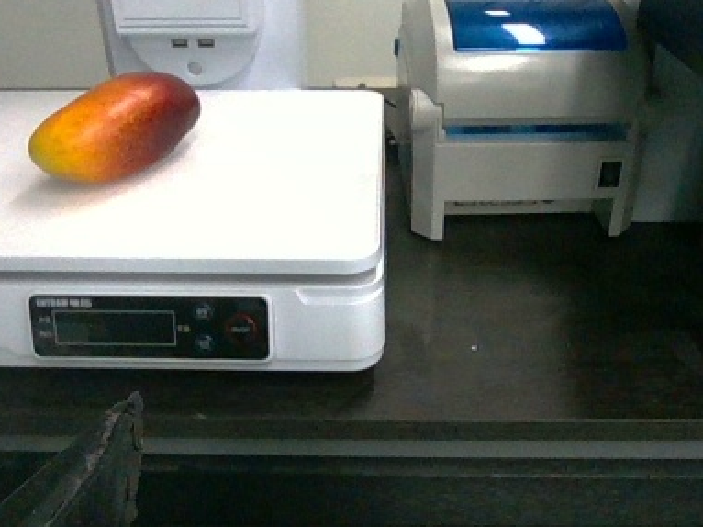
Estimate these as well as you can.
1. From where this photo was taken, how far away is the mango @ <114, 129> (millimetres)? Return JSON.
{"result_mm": 448}
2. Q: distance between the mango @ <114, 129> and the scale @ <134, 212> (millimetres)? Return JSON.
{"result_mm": 54}
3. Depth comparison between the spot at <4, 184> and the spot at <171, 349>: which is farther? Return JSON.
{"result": "spot at <4, 184>"}
